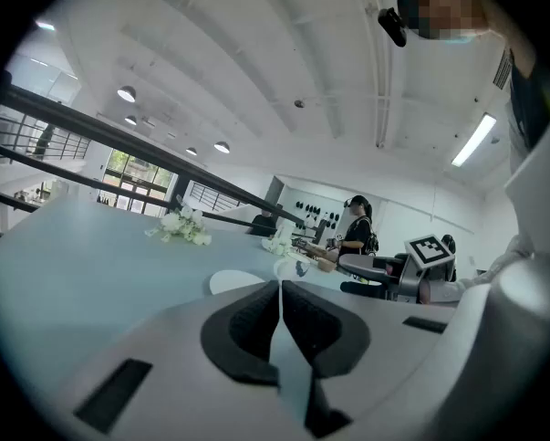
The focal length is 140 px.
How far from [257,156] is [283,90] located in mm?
2288

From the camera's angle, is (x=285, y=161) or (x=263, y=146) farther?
(x=263, y=146)

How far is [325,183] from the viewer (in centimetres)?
319.3

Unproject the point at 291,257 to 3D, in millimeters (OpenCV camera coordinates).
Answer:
(46, 103, 378)

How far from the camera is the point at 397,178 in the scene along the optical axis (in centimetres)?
233.8

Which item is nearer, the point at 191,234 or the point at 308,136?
the point at 191,234

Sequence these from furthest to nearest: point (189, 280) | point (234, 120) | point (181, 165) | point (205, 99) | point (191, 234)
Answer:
point (234, 120) → point (205, 99) → point (181, 165) → point (191, 234) → point (189, 280)

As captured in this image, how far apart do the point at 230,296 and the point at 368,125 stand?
148.00 inches

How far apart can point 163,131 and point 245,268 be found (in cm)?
643.7

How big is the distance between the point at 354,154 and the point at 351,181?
75.5 centimetres

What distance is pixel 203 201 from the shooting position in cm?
578.1

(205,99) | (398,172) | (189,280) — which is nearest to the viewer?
(189,280)

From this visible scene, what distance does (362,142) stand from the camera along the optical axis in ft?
9.36

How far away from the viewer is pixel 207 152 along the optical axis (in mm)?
5461

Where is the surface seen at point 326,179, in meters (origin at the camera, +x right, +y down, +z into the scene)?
(1.278, -1.006, 3.162)

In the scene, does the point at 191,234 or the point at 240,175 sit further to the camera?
the point at 240,175

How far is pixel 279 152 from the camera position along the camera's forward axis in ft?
13.20

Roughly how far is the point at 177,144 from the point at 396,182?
744.6cm

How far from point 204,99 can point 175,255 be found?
4.95 meters

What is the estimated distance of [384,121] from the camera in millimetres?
1802

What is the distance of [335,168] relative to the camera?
10.185 ft

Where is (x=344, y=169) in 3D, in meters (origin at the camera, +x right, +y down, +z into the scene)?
(1.685, -1.234, 2.993)

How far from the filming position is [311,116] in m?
2.95
